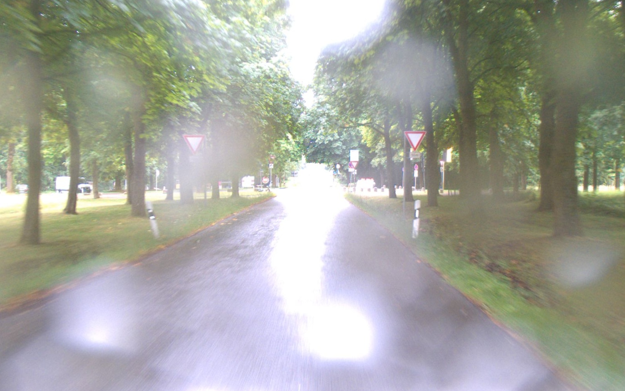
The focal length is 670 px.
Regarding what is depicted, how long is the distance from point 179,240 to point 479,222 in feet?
37.3

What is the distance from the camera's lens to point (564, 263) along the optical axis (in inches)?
504

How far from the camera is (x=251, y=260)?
1241 cm

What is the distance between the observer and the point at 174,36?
18.4 metres

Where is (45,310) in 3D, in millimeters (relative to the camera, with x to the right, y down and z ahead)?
(-3345, 1368, 8604)

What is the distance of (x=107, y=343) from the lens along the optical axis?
6.56m

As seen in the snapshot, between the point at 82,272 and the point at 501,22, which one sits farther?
the point at 501,22

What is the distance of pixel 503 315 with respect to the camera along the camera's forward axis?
7.70m

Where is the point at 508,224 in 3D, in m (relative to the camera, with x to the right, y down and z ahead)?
(6.47, 0.91, 22.00)

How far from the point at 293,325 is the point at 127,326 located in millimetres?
1776

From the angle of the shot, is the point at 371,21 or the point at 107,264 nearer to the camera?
the point at 107,264

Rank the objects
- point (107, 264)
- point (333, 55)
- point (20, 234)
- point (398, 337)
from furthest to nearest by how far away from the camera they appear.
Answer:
point (333, 55), point (20, 234), point (107, 264), point (398, 337)

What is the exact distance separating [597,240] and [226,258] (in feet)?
28.9

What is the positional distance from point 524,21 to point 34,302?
19.4 m

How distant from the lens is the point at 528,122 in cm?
3818

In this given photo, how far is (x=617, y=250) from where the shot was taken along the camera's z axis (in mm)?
13841

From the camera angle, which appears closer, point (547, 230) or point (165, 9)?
point (165, 9)

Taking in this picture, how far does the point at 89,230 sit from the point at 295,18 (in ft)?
31.8

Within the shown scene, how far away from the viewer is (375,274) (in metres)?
10.8

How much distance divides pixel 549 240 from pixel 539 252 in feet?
4.95

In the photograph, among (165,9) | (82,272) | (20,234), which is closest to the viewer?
(82,272)

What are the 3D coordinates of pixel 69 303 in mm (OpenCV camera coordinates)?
(-3168, 1341, 8941)

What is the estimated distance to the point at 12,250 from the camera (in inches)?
605
